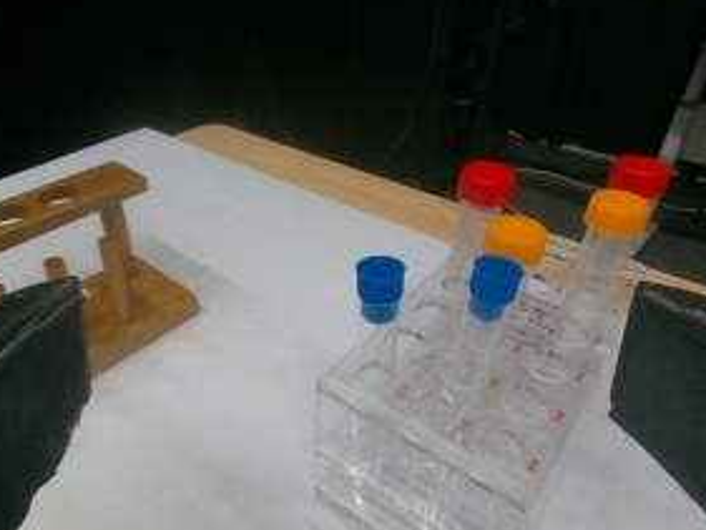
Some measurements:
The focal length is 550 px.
Horizontal position check: is the wooden test-tube rack at (136, 302) right or left of the red screw cap at (488, 177) in the image?
=> Left
Suppose the fingers open to 1.7 inches. Is the red screw cap at (488, 177) too wide to slip between them?
=> Nope
quick one: does the wooden test-tube rack at (136, 302) move right or left to get to the blue cap at (498, 272)?
=> Right
is the red screw cap at (488, 177) down or up from the blue cap at (498, 272) in the photo? one word answer
=> Up
With the red screw cap at (488, 177) as the fixed target, is the wooden test-tube rack at (136, 302) moved down or up in the image?
=> Up
i need to know: does the red screw cap at (488, 177) go farther from the camera or closer to the camera when it's moved to the wooden test-tube rack at (136, 302)?
=> Farther
